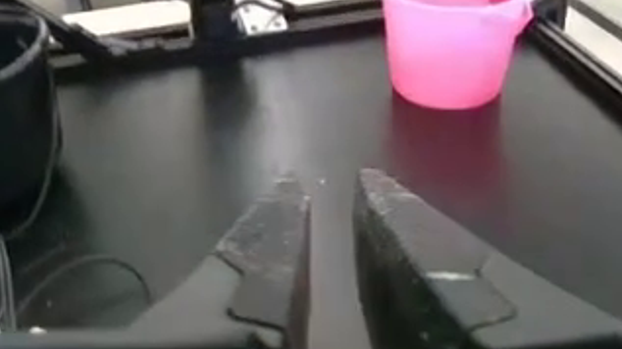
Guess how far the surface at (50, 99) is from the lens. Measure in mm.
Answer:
525 millimeters
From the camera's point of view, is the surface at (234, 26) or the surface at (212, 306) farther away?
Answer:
the surface at (234, 26)
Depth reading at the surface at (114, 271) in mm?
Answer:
486 millimeters
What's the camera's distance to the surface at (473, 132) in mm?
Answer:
611 millimeters
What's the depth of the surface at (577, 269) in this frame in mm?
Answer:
477 millimeters
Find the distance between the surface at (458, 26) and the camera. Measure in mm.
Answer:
563 millimeters
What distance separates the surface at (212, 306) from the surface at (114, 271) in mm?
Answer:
449 millimeters
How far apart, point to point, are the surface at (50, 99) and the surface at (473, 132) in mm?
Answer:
385 millimeters
